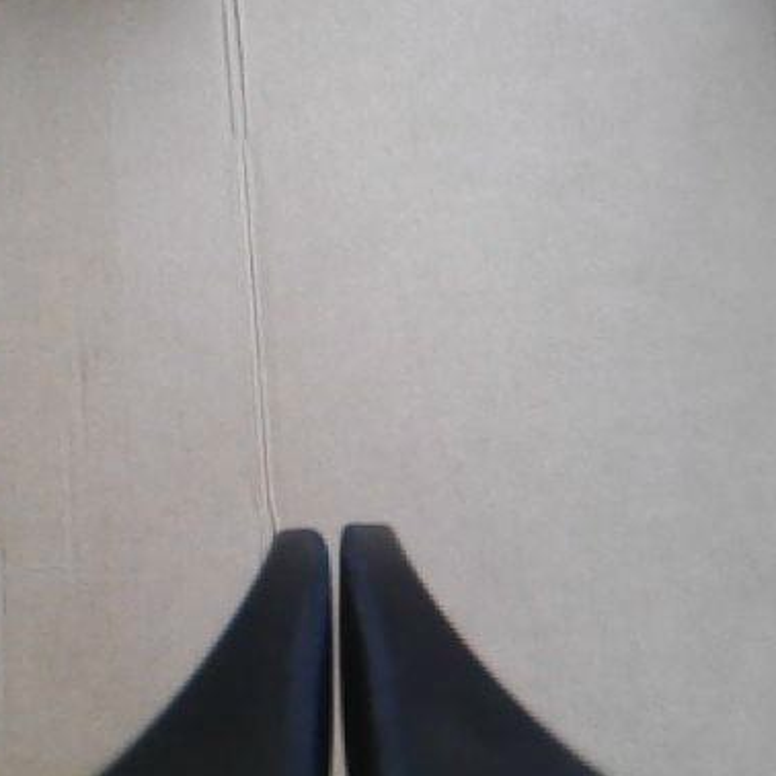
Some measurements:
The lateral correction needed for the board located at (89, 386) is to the left.
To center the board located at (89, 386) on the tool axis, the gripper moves 76 mm to the left and 58 mm down.
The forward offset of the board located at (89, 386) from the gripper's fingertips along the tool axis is 196 mm.
